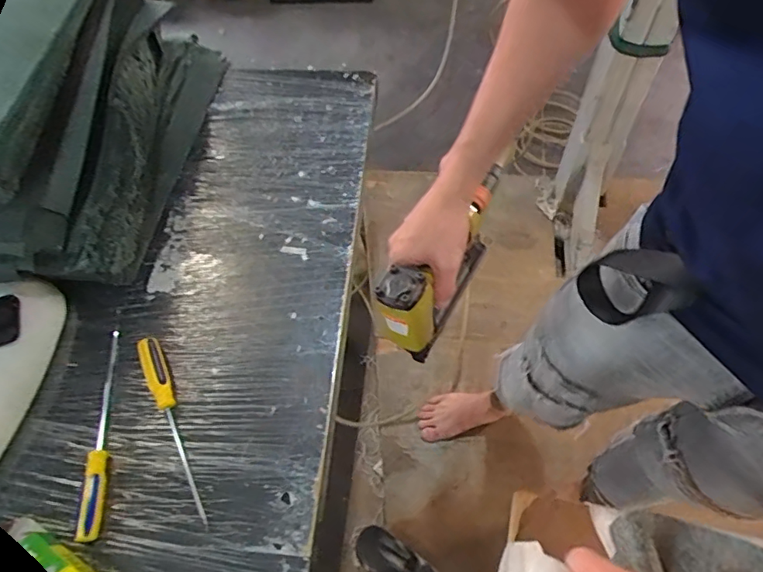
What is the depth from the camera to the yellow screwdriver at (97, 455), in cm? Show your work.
Edges: (117, 330), (86, 542)
Actual size across the view ≈ 30.5 cm
Size in the image = √((117 - 86)² + (542 - 330)²) = 214 px
Focal length ≈ 510 px
Distance from the camera = focal length · actual size / size in the image = 510 · 30.5 / 214 = 72.7 cm
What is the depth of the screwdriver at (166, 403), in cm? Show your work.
Edges: (144, 337), (207, 526)
Actual size across the view ≈ 28.4 cm
Size in the image = √((207 - 144)² + (526 - 337)²) = 199 px
Distance from the camera = focal length · actual size / size in the image = 510 · 28.4 / 199 = 72.8 cm
